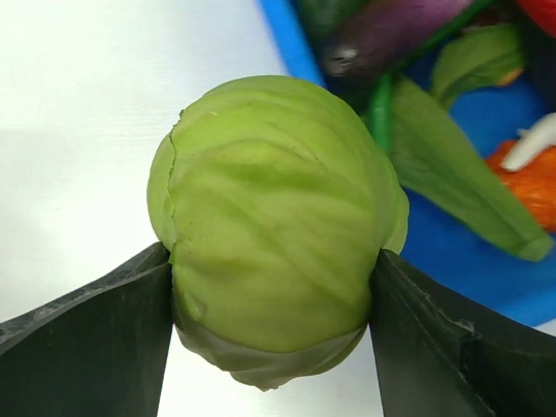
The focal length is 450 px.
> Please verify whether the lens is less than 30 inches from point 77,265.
Yes.
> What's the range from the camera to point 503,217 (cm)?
Roughly 29.9 centimetres from the viewpoint.
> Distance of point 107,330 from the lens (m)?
Estimated at 0.087 metres.
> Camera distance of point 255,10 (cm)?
Its depth is about 40.8 centimetres.
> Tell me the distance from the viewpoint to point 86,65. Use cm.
Depth: 40.2 centimetres.
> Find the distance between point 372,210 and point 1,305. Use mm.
Just about 373 millimetres.
